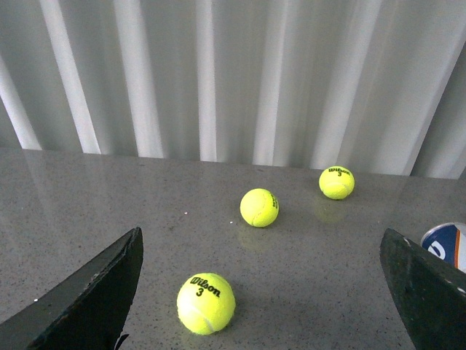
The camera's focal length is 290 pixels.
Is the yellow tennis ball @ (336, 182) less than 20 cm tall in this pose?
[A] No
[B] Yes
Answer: B
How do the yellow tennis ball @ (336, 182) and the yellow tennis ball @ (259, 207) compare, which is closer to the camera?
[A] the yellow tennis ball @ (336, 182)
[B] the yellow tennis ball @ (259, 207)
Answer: B
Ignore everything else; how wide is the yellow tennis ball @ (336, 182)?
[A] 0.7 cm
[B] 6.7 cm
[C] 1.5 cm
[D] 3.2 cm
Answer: B
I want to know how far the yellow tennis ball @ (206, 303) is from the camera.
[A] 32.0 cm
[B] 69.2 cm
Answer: A
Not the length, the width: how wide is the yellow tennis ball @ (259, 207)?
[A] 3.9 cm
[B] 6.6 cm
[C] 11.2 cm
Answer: B
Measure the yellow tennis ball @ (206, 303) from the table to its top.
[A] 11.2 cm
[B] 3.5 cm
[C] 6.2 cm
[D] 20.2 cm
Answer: C
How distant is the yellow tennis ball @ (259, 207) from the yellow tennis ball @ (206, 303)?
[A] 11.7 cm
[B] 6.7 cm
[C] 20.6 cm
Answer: C
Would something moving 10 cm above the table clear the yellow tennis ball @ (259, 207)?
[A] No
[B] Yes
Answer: B
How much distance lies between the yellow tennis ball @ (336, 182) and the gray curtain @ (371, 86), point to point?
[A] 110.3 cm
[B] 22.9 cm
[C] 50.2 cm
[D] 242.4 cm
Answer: B
